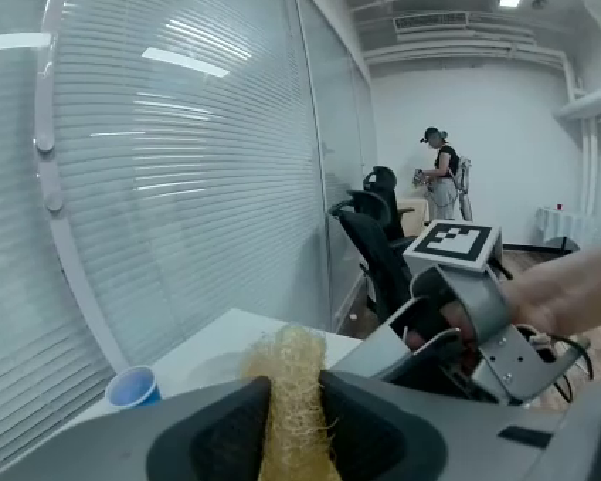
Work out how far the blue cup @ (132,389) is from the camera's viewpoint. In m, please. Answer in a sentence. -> In this image, the depth of the blue cup @ (132,389) is roughly 0.199 metres.
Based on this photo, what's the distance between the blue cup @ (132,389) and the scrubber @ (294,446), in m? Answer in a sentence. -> The scrubber @ (294,446) lies at a distance from the blue cup @ (132,389) of about 0.274 metres.
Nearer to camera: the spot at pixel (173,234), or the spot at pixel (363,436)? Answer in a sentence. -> Between the spot at pixel (173,234) and the spot at pixel (363,436), the one more in the foreground is the spot at pixel (363,436).
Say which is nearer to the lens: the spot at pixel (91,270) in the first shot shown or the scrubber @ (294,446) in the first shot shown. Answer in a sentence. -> Measured from the camera, the closer of the spot at pixel (91,270) in the first shot shown and the scrubber @ (294,446) in the first shot shown is the scrubber @ (294,446) in the first shot shown.
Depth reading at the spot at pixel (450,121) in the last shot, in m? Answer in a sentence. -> The camera sees the spot at pixel (450,121) in the last shot at a depth of 2.546 metres.
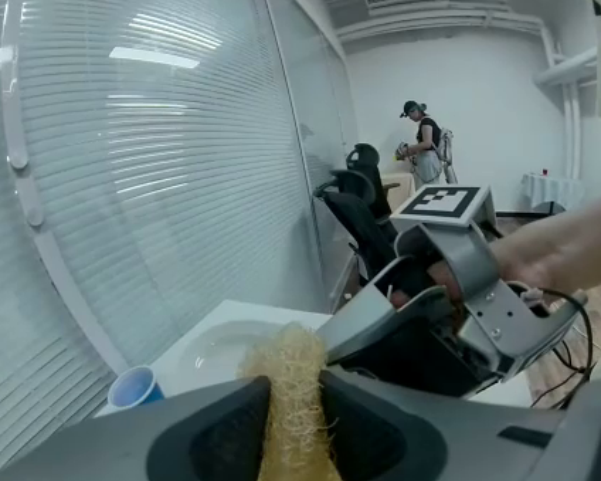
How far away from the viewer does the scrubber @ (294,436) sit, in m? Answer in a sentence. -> The distance between the lens and the scrubber @ (294,436) is 0.079 metres.
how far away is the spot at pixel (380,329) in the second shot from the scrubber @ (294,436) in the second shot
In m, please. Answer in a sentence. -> Measured in 3D, the distance from the scrubber @ (294,436) in the second shot to the spot at pixel (380,329) in the second shot is 0.081 metres.
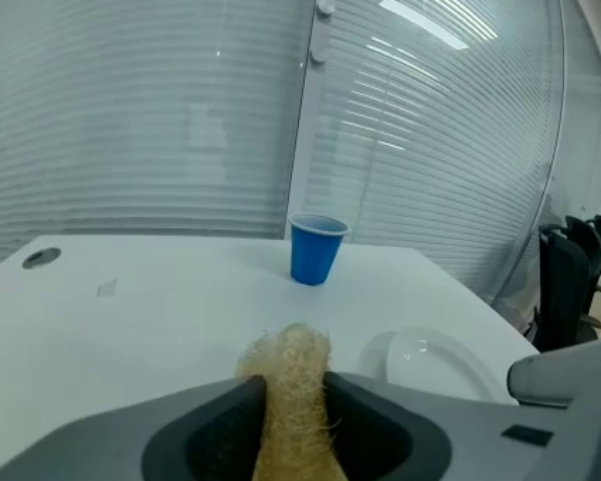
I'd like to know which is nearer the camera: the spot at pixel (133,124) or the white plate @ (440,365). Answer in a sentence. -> Between the spot at pixel (133,124) and the white plate @ (440,365), the one more in the foreground is the white plate @ (440,365).
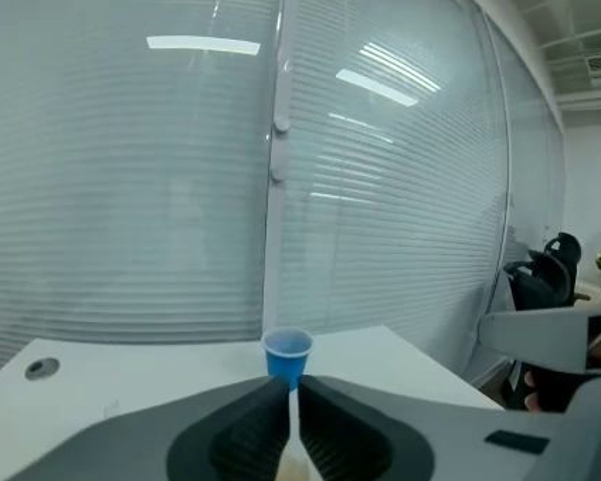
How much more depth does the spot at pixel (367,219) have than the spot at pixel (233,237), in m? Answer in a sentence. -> The spot at pixel (367,219) sits deeper in the scene than the spot at pixel (233,237), by 0.115 metres.
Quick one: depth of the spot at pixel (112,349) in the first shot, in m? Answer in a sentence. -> From the lens, the spot at pixel (112,349) in the first shot is about 0.279 metres away.
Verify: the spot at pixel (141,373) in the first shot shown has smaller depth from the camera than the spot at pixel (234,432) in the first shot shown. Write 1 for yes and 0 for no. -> 0
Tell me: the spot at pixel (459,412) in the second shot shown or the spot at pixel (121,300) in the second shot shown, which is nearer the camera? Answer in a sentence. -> Out of the spot at pixel (459,412) in the second shot shown and the spot at pixel (121,300) in the second shot shown, closest to the camera is the spot at pixel (459,412) in the second shot shown.
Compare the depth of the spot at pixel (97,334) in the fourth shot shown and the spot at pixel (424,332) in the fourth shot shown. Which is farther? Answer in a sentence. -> Of the spot at pixel (97,334) in the fourth shot shown and the spot at pixel (424,332) in the fourth shot shown, the one sitting further away is the spot at pixel (424,332) in the fourth shot shown.
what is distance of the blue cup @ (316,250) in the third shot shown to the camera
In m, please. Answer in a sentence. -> The distance between the lens and the blue cup @ (316,250) in the third shot shown is 0.240 metres.
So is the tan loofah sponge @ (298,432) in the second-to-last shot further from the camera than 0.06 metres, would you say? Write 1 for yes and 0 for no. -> 1
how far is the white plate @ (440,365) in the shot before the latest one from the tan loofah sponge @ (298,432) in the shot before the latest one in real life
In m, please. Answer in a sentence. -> The segment joining the tan loofah sponge @ (298,432) in the shot before the latest one and the white plate @ (440,365) in the shot before the latest one has a length of 0.166 metres.
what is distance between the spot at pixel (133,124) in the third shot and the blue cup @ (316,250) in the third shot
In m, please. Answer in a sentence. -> The straight-line distance between the spot at pixel (133,124) in the third shot and the blue cup @ (316,250) in the third shot is 0.381 metres.
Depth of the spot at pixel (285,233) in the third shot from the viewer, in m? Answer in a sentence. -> Seen from the camera, the spot at pixel (285,233) in the third shot lies at a depth of 0.429 metres.
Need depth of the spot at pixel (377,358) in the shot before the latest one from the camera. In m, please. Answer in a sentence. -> Seen from the camera, the spot at pixel (377,358) in the shot before the latest one lies at a depth of 0.171 metres.
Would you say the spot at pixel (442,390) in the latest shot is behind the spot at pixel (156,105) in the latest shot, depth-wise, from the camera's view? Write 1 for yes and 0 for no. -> 0
